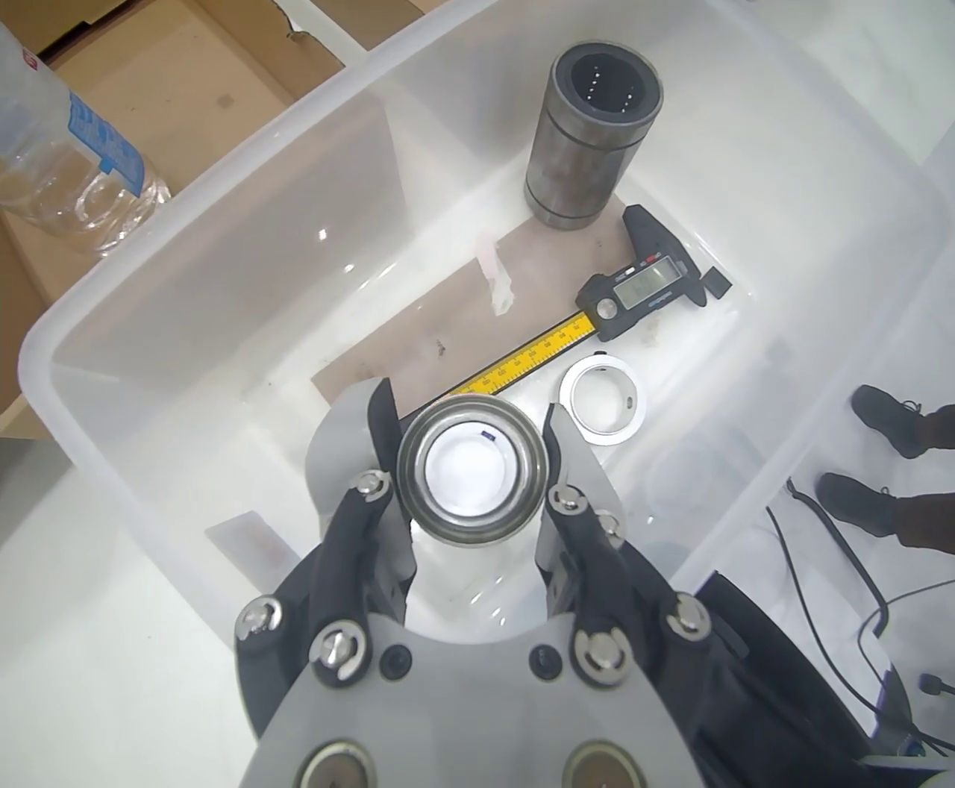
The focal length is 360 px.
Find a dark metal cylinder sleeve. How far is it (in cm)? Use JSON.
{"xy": [589, 135], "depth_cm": 15.2}
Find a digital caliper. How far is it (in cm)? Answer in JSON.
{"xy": [634, 287], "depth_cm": 19.4}
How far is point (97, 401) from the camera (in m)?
0.113
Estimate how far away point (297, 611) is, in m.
0.073
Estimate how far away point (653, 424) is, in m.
0.203
